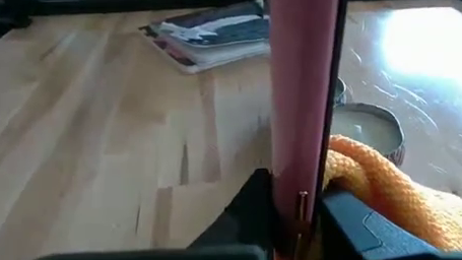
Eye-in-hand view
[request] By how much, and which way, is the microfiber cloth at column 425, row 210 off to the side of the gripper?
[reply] 1.4 inches right
